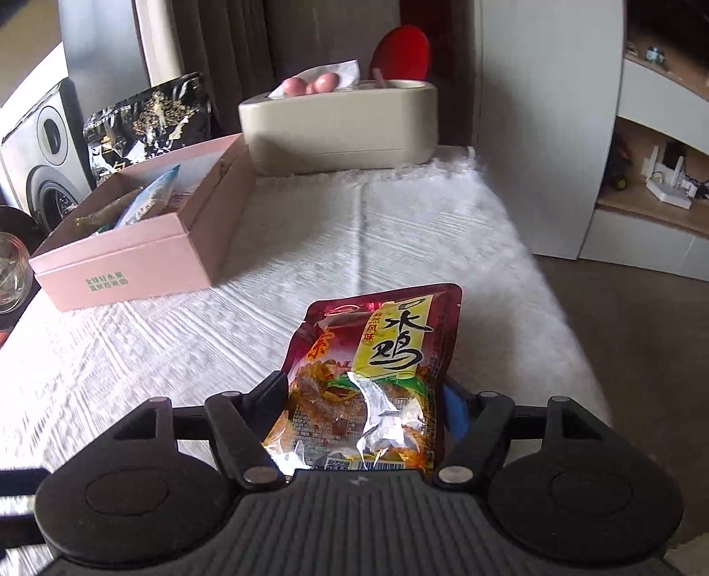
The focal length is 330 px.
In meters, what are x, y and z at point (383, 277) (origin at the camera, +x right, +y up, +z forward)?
(0.017, 0.016, 0.229)

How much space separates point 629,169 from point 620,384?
819 mm

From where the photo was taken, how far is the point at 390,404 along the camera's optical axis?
0.343 feet

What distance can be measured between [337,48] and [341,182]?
1.760 feet

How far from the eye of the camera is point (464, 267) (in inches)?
9.07

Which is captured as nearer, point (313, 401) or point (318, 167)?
point (313, 401)

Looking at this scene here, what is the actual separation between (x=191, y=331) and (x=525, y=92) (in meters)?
0.955

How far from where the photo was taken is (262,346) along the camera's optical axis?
0.193 meters

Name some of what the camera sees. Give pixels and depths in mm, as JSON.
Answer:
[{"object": "red chicken snack pouch", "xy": [377, 377], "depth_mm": 109}]

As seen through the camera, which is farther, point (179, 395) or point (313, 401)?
point (179, 395)

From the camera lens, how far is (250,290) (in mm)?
230

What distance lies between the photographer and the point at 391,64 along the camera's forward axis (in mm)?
554

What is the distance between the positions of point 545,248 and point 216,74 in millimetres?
1104

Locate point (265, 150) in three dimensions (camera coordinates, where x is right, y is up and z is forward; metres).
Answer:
(-0.110, 0.176, 0.353)

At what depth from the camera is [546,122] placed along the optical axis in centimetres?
73.0

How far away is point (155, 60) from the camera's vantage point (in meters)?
0.349

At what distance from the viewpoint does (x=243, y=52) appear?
50.5cm

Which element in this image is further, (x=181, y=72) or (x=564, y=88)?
(x=564, y=88)
